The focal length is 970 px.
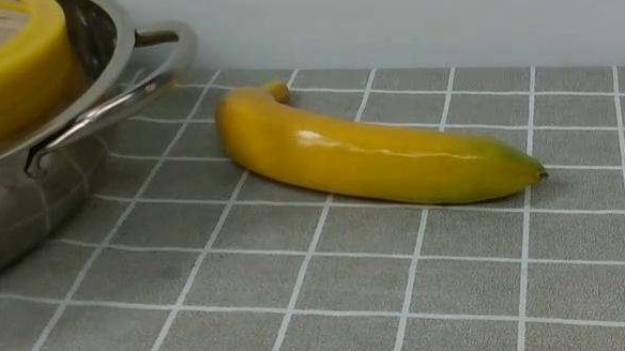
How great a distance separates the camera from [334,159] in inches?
18.05

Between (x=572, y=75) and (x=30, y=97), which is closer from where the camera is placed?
(x=30, y=97)

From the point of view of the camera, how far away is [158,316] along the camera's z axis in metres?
0.41

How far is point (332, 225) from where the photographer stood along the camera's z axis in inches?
17.85

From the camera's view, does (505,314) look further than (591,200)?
No

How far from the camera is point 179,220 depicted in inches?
18.56

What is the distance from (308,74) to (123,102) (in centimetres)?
20.7

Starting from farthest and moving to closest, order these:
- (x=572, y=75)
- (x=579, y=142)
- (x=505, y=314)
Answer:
(x=572, y=75) > (x=579, y=142) > (x=505, y=314)

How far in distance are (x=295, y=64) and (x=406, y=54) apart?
0.235ft

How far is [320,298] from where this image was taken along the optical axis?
1.335ft

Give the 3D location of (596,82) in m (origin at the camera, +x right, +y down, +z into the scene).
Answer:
(0.167, -0.055, 0.558)

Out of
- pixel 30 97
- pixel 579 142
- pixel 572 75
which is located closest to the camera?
pixel 30 97

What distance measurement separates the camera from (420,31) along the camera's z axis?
0.59 meters

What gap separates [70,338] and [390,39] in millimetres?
285

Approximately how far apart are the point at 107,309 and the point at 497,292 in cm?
16.2

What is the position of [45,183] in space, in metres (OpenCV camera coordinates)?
(-0.110, 0.003, 0.423)

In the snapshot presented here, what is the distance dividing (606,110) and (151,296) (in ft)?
0.88

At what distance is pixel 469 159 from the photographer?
441 mm

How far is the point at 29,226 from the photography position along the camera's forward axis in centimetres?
43.0

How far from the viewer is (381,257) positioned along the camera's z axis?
42.7 cm

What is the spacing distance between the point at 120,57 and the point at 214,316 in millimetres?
127

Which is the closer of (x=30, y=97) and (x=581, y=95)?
(x=30, y=97)

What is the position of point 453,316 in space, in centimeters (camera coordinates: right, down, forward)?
(5.6, 5.7, 38.5)
